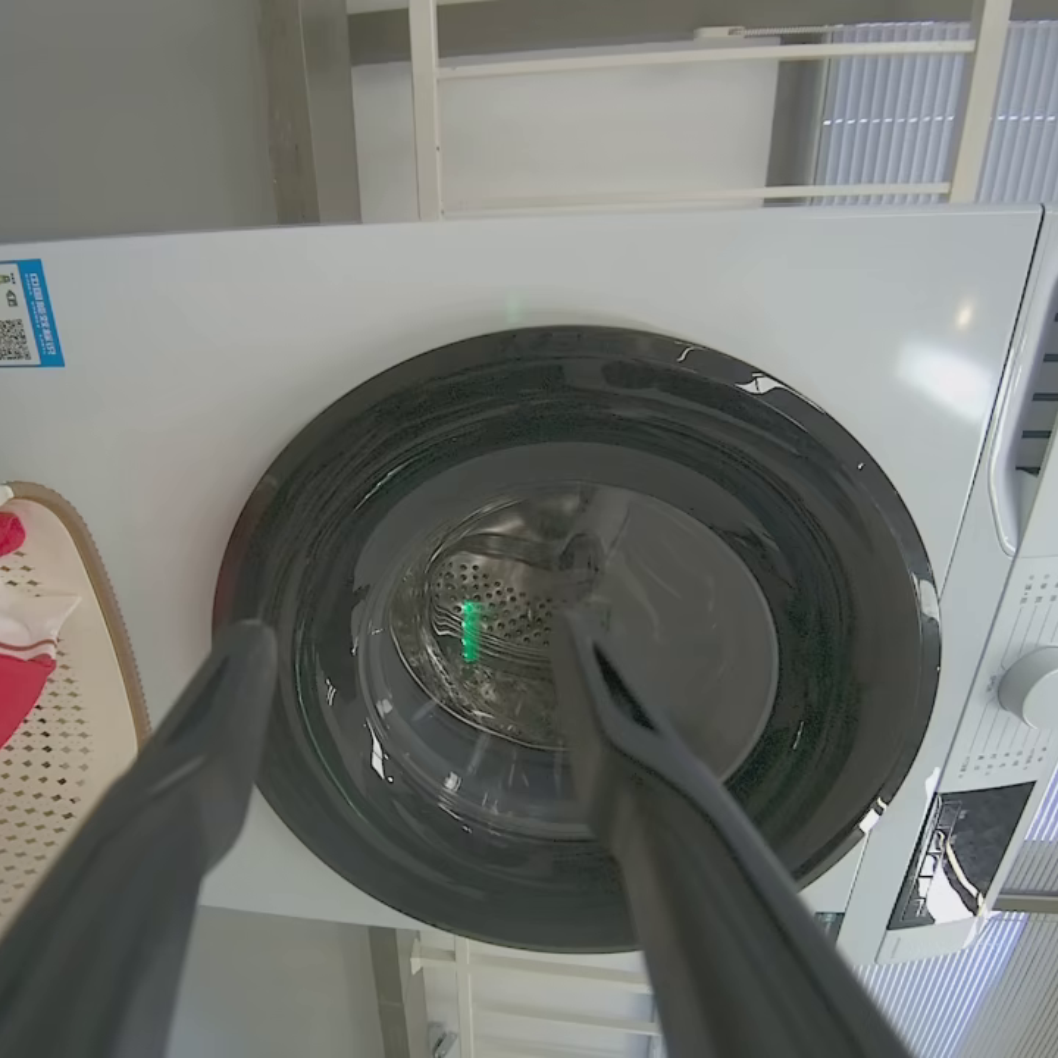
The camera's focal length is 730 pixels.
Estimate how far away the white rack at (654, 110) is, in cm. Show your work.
Real span ~ 71.9 cm
Endpoints: (413, 110), (994, 110)
Span in pixels = 994 - 413 = 581 px
Distance from the camera = focal length * real span / span in pixels = 730 * 71.9 / 581 = 90.3 cm
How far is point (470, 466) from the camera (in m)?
0.433
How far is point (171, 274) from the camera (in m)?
0.418
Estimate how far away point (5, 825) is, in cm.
51.0
